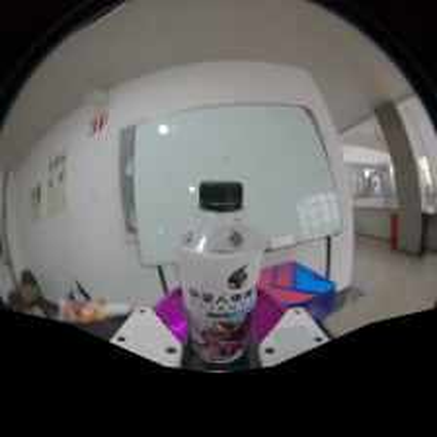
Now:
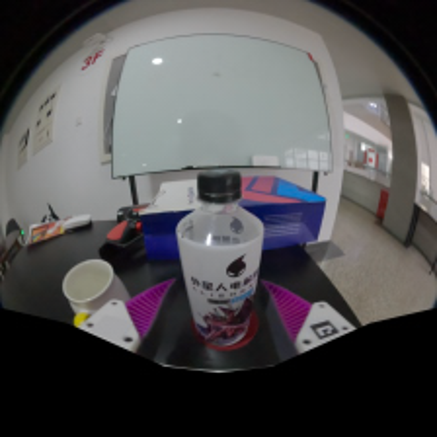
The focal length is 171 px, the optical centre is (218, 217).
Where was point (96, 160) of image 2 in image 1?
[118, 238]
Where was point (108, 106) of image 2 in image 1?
[123, 184]
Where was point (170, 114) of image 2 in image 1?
[190, 205]
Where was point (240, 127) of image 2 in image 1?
[256, 212]
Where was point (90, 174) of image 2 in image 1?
[113, 251]
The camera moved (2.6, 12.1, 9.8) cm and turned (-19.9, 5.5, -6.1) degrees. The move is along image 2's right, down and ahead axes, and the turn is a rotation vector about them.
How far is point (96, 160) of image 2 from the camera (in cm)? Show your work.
In image 1: (118, 238)
Lens distortion: too large to triangulate
Estimated depth: about 106.9 cm
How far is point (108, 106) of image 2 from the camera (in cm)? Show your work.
In image 1: (123, 184)
Lens distortion: too large to triangulate
Estimated depth: about 88.1 cm
